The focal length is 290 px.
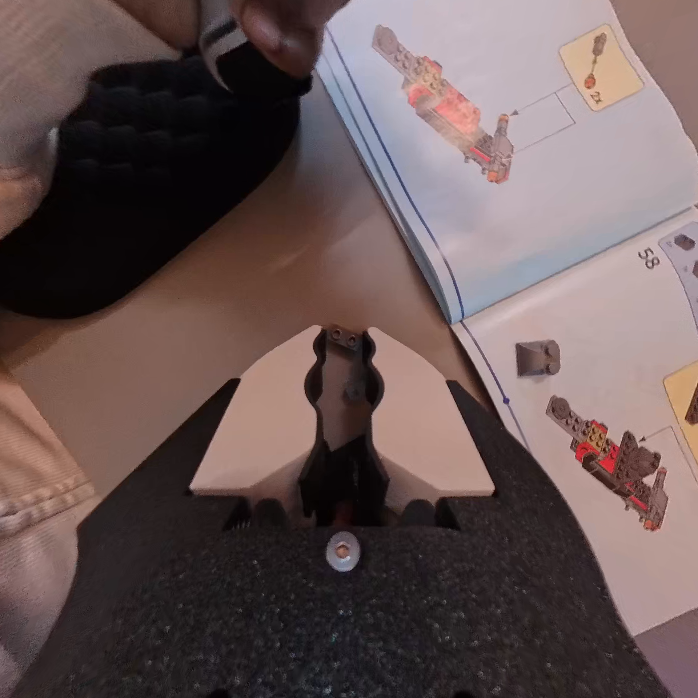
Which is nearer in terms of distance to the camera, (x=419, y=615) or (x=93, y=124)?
(x=419, y=615)

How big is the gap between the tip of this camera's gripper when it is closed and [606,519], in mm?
167

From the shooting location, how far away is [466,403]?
0.284 feet

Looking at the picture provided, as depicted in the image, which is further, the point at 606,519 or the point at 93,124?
the point at 606,519

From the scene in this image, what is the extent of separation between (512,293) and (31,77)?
185 mm

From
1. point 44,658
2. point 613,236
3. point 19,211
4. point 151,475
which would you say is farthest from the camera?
point 613,236

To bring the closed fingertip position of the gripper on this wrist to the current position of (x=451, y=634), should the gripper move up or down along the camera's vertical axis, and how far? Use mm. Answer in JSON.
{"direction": "down", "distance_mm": 49}

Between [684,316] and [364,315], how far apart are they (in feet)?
0.513

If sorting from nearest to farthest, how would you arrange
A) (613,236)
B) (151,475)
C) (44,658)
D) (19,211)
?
(44,658)
(151,475)
(19,211)
(613,236)

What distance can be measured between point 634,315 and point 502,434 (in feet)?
0.415

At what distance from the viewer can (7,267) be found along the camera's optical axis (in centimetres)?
13.1

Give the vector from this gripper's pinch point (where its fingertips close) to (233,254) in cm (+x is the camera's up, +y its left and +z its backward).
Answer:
(3.9, 5.7, -0.3)

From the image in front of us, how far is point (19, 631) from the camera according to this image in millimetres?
109

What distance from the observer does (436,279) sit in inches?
5.70

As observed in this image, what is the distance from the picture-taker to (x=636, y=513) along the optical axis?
0.499 ft

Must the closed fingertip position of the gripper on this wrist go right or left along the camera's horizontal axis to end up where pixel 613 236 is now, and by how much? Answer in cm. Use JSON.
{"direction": "right", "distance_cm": 12.9}

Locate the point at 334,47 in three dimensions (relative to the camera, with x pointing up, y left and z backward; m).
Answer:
(0.143, 0.007, -0.138)

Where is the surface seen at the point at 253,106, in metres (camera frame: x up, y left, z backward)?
(0.105, 0.041, -0.126)

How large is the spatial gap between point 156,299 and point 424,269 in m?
0.137

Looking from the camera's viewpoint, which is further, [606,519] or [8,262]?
[606,519]

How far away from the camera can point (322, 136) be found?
0.466ft

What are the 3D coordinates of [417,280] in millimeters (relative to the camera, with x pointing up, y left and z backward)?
(34, -34, -146)

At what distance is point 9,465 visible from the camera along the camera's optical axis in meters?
0.132

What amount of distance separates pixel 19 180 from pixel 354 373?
0.150 m

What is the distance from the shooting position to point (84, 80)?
8.9 centimetres

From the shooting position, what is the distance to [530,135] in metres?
0.139
